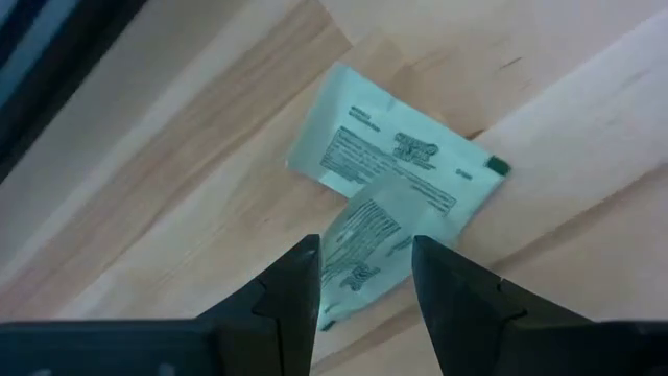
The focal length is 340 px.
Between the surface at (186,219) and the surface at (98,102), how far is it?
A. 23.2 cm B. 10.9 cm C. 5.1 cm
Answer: C
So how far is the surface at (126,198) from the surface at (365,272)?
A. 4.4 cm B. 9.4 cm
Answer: B
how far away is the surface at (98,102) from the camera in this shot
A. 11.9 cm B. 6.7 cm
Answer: A
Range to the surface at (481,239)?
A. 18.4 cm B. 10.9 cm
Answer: B
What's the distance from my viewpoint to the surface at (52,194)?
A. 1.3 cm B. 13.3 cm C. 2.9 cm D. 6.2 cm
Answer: B
